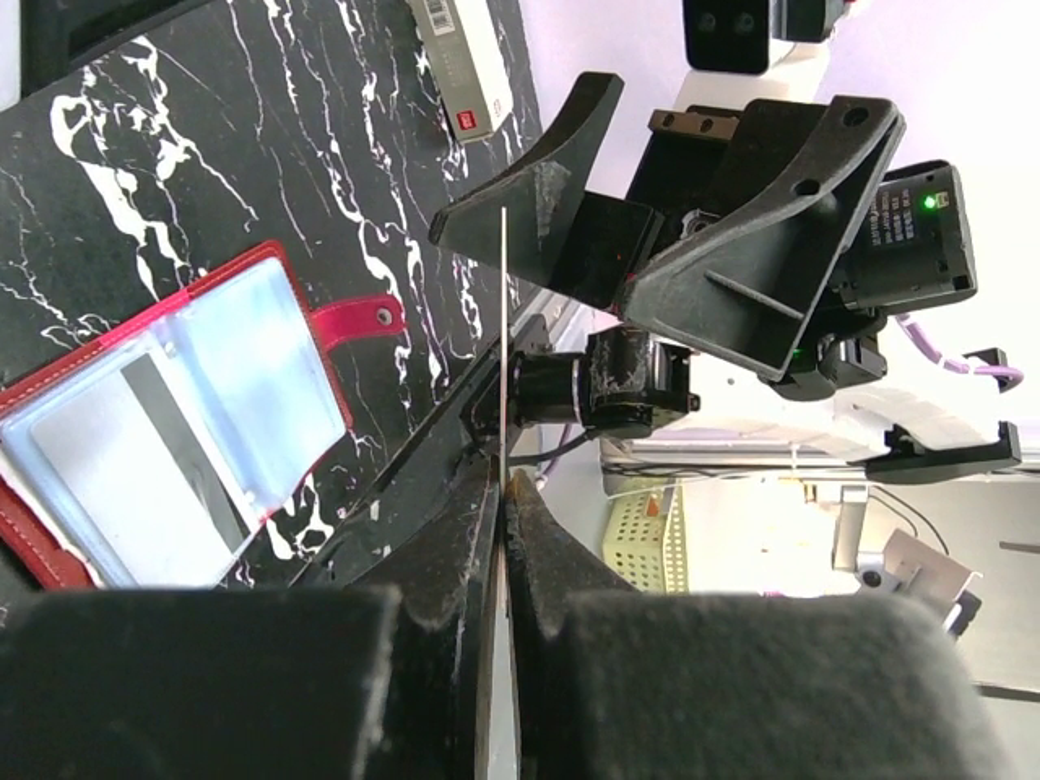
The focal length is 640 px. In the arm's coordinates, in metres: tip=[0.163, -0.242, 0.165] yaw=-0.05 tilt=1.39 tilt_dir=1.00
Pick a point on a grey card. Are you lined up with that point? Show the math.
Grey card: pixel (122, 447)
Where the gripper would land if lowered straight down: (82, 476)
Offset right in the image ≈ 0.013 m
Offset up in the image ≈ 0.010 m
Image right, in the arm's axes = (cos(yaw), sin(yaw)) = (cos(-0.05), sin(-0.05)) = (0.999, -0.050)
Image up, in the arm's axes = (-sin(yaw), cos(yaw)) = (0.050, 0.999)
Move = offset right * image right + offset up * image up = 0.013 * (0.999, -0.050) + 0.010 * (0.050, 0.999) = (0.013, 0.009) m
Target = tip + move = (0.163, -0.242) + (0.013, 0.009) = (0.176, -0.233) m
Distance to move = sqrt(0.013^2 + 0.009^2) = 0.016 m
Lined up (within 0.02 m)? 0.016 < 0.02, so yes
